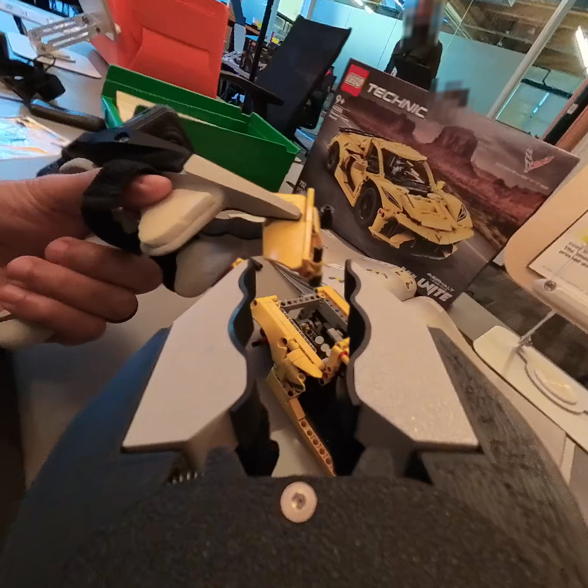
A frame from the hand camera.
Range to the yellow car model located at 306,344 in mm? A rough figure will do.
250 millimetres.
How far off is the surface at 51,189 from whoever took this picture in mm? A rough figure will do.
159 millimetres.
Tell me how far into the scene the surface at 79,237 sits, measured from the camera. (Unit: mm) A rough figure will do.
175 millimetres.
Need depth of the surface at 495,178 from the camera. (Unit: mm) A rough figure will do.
414 millimetres.
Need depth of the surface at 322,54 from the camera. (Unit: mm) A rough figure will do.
1184 millimetres.
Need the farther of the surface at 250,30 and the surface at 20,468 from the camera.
The surface at 250,30.
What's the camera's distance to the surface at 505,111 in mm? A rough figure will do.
3406 millimetres.
